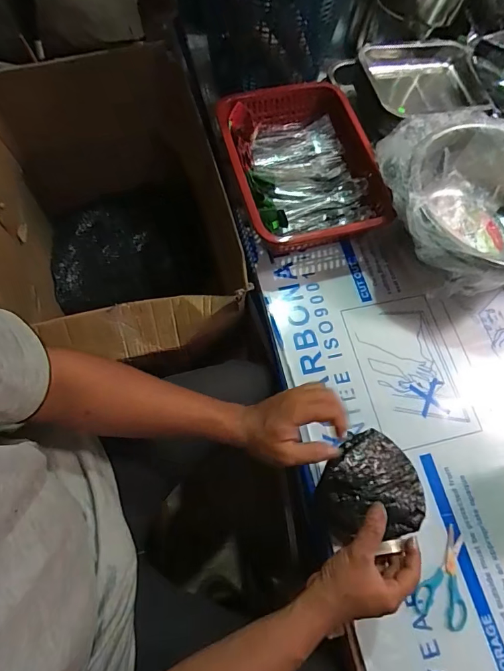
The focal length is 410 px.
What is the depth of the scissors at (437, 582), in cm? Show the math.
Opposite edges: (451, 524), (459, 631)
Physical size across the view ≈ 14.7 cm
Apparent size = √((459 − 451)² + (631 − 524)²) = 107 px
Depth = focal length × physical size / apparent size = 410 × 14.7 / 107 = 56.3 cm
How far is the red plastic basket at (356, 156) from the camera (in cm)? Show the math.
Opposite edges: (281, 86), (330, 242)
Physical size across the view ≈ 30.2 cm
Apparent size = √((330 − 281)² + (242 − 86)²) = 164 px
Depth = focal length × physical size / apparent size = 410 × 30.2 / 164 = 75.5 cm
